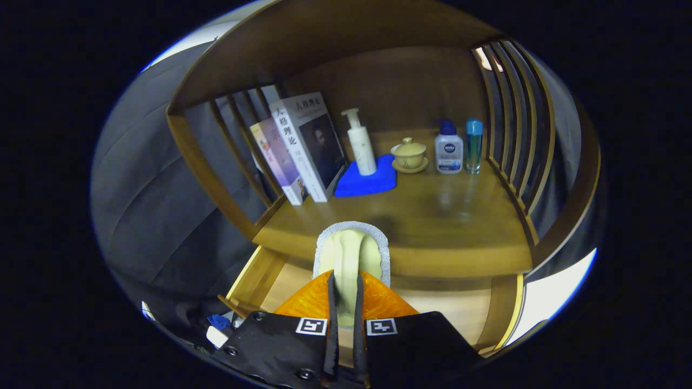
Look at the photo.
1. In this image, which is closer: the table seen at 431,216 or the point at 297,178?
That's the table seen at 431,216.
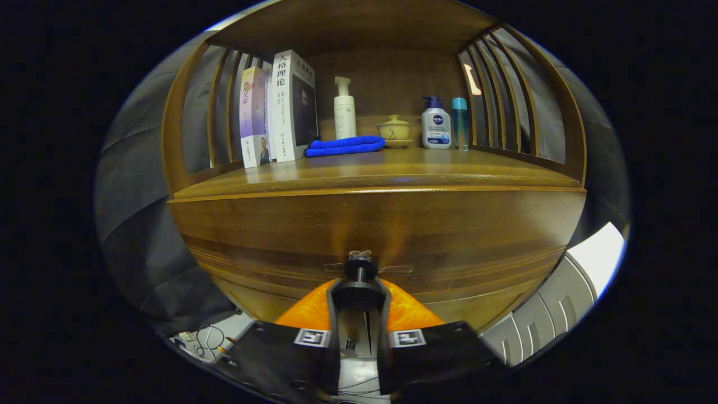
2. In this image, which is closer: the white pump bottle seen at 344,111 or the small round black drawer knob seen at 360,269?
That's the small round black drawer knob.
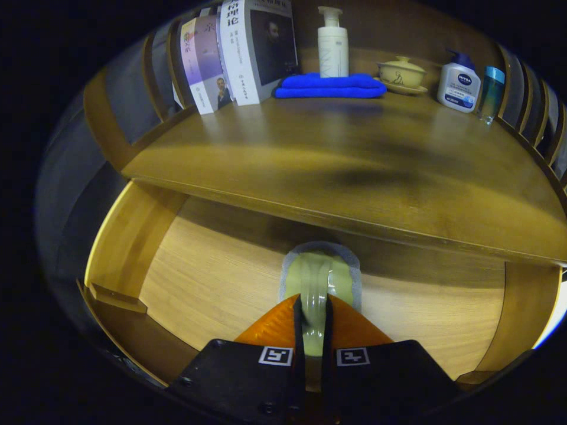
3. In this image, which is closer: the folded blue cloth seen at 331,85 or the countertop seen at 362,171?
That's the countertop.
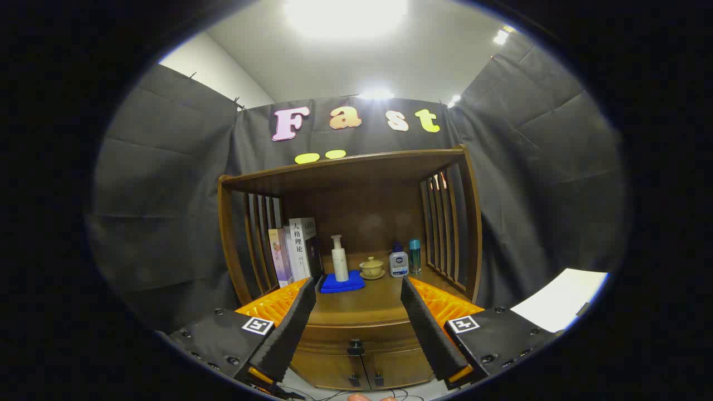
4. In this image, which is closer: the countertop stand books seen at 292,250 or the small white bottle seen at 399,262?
That's the countertop stand books.
